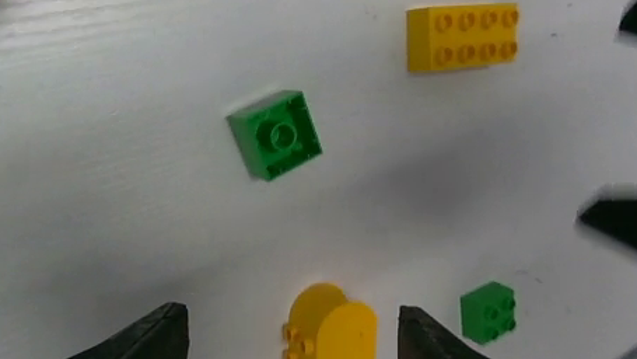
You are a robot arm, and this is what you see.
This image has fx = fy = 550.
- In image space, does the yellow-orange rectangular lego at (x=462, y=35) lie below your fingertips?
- No.
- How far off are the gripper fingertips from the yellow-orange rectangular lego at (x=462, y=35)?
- The yellow-orange rectangular lego at (x=462, y=35) is 211 mm away.
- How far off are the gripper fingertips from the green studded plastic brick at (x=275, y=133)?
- The green studded plastic brick at (x=275, y=133) is 128 mm away.
